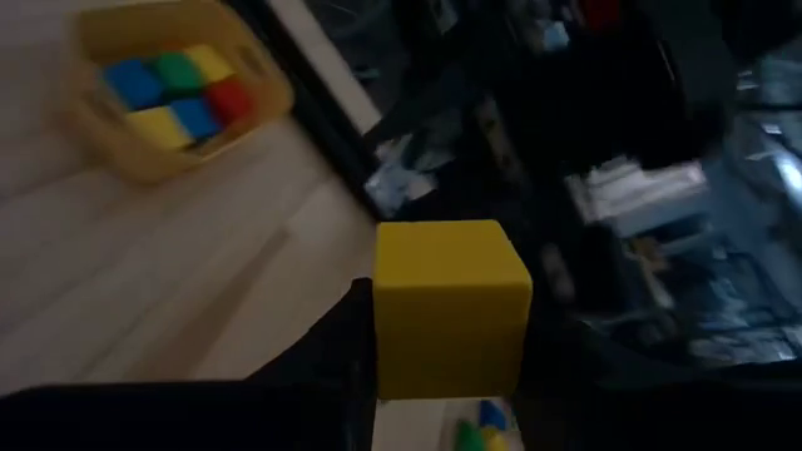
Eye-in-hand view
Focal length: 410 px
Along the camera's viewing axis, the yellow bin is 278 mm out.
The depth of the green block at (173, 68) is 296 mm.
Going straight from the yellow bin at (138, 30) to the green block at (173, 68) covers 30 mm.
